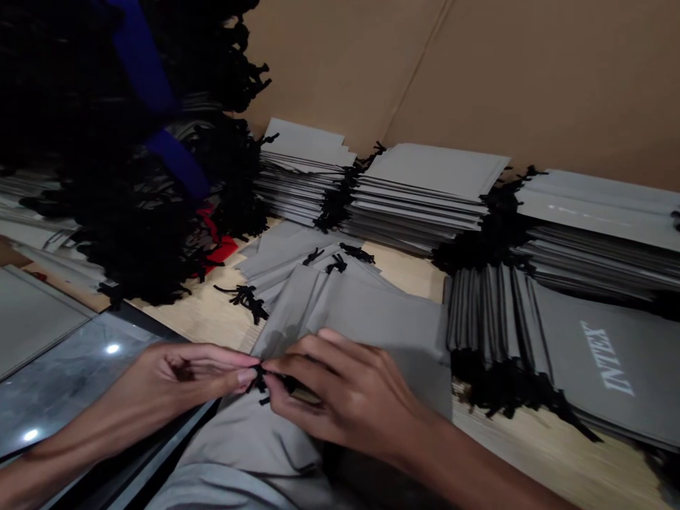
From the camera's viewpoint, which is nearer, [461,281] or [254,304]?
[254,304]

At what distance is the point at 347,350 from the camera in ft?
0.64

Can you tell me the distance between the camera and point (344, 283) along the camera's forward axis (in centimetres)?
31.8

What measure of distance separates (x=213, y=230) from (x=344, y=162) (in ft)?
1.18

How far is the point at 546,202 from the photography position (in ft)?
1.26

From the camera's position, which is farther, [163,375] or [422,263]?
[422,263]

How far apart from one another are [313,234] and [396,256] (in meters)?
0.16

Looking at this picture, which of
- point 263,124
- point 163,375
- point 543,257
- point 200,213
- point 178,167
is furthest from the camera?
point 263,124

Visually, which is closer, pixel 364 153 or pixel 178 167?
pixel 178 167

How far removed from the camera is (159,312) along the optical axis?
24.5 cm

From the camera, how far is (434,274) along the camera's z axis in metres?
0.41

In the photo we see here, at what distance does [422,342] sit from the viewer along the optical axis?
0.955 ft

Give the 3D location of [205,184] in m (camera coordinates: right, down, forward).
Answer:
(-0.158, -0.112, 0.235)

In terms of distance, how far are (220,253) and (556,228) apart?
449 millimetres

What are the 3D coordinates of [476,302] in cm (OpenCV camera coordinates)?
(16.7, 8.0, 32.6)

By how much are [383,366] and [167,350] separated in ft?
0.62

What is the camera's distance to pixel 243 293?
277 mm

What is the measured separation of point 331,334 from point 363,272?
0.537ft

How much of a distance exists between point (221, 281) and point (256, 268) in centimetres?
5.7

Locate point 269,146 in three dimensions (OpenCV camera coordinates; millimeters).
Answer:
(-146, -301, 440)

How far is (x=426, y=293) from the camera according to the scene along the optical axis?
1.228 ft

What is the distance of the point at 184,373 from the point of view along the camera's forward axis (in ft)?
0.65

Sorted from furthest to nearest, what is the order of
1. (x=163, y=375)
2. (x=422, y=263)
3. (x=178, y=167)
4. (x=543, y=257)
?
(x=422, y=263) > (x=543, y=257) > (x=178, y=167) > (x=163, y=375)
